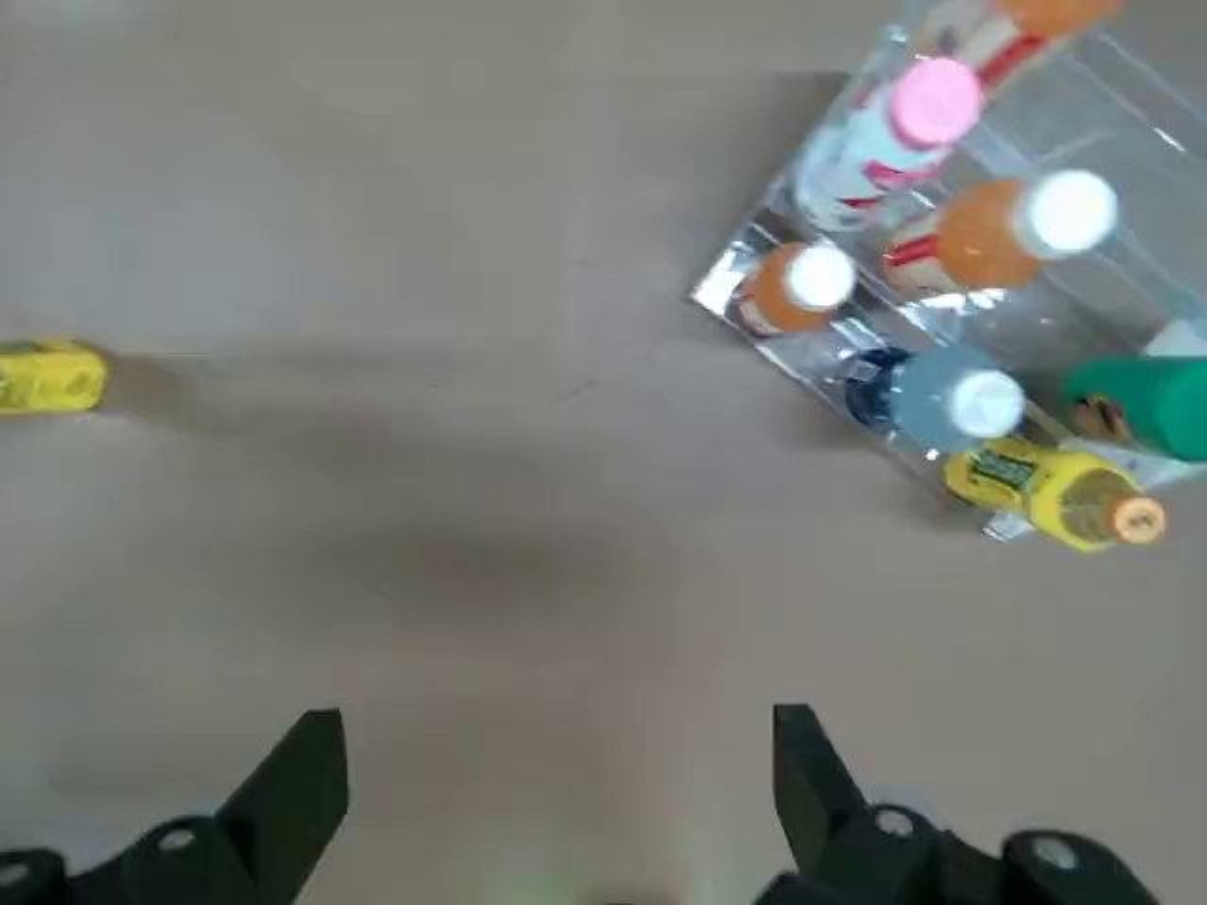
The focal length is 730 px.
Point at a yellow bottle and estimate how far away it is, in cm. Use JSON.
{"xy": [1083, 500], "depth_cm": 46.9}
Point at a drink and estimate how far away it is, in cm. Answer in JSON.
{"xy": [994, 236], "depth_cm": 38.0}
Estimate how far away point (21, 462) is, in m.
0.712
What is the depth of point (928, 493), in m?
0.656
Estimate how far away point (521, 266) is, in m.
0.655
